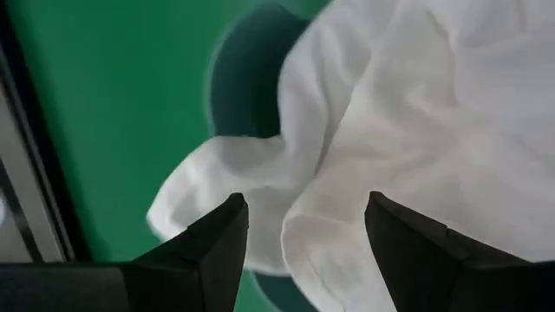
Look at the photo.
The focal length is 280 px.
- how much do i slide the jaws over and up or down so they're lined up on the white towel located at <432, 68>
In millimeters, please.
- right 67 mm and up 50 mm
- Ignoring left-right and up-down, how far ahead of the fingers along the tool axis is the white towel located at <432, 68>, in millimeters?
- 53 mm
